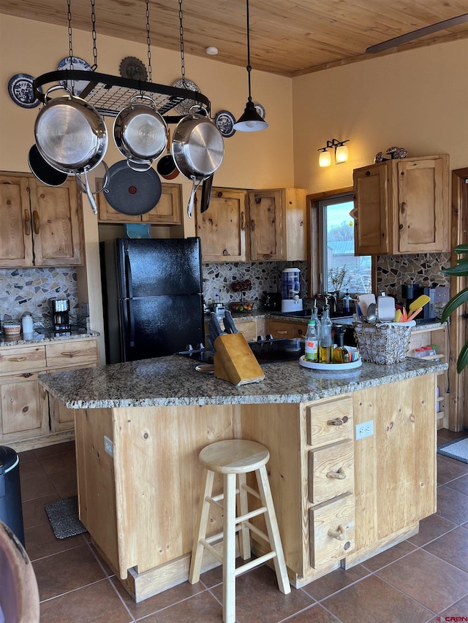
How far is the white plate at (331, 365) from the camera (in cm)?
230.7
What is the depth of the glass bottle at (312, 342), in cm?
236.7
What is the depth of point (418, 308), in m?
2.39
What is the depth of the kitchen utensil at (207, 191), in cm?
257.2
